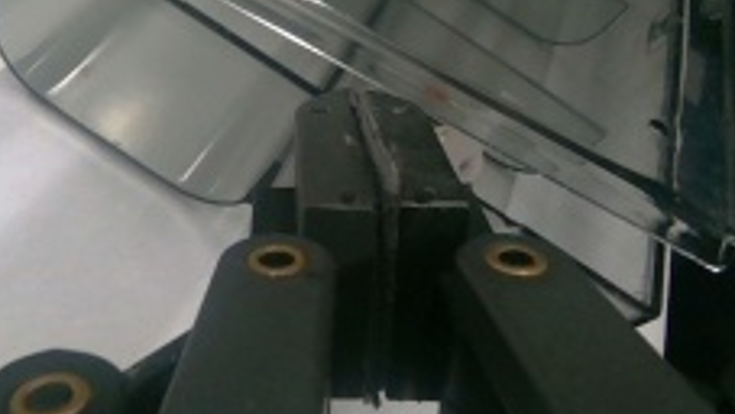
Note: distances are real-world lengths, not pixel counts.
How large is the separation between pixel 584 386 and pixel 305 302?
2.5 cm

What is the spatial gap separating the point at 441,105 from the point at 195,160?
0.200ft

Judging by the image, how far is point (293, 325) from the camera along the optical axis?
0.065 m

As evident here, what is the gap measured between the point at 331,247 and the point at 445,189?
15mm

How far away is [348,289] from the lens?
8.1 cm

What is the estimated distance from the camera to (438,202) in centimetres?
8.0

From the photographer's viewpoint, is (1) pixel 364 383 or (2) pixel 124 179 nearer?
(1) pixel 364 383

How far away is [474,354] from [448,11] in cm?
14.8

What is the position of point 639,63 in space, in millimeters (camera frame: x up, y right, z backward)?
(36, 66, -179)

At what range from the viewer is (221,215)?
0.140 m

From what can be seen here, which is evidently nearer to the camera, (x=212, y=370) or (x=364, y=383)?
(x=212, y=370)

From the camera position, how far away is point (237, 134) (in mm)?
150

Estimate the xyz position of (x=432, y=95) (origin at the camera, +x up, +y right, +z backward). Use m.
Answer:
(0.016, 0.009, -0.103)

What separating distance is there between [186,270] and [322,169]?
55 millimetres

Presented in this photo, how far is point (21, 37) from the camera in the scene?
130 mm

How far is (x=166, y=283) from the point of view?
12.8 centimetres

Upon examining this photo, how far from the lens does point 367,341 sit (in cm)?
8.3

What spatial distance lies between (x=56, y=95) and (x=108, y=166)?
0.74 inches

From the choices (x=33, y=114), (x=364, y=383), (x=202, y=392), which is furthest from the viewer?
(x=33, y=114)

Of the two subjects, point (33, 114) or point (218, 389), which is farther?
point (33, 114)

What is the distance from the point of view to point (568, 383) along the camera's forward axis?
5.9 cm

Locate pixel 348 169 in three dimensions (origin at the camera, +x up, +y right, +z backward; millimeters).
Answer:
(5, -3, -88)

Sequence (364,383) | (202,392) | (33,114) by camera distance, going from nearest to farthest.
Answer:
(202,392) < (364,383) < (33,114)
